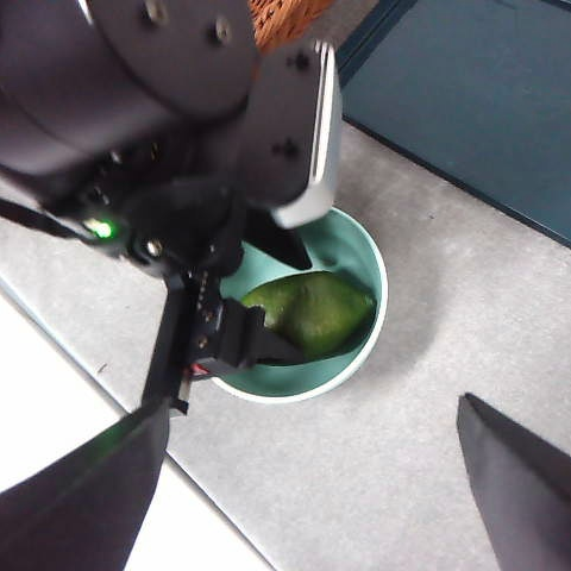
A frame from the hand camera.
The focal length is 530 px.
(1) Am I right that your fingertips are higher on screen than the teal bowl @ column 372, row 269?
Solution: No.
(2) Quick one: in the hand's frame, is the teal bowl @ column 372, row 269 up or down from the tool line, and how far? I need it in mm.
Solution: Down 30 millimeters.
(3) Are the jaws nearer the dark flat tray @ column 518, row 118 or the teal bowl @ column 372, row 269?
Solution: The teal bowl.
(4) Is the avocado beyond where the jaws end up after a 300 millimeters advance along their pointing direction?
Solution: No.
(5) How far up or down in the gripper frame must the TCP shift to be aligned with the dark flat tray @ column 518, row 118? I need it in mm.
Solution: Up 45 millimeters.
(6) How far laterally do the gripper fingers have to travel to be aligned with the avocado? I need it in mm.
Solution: Left 3 millimeters.
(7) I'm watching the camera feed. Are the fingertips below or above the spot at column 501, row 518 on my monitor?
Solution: Above.
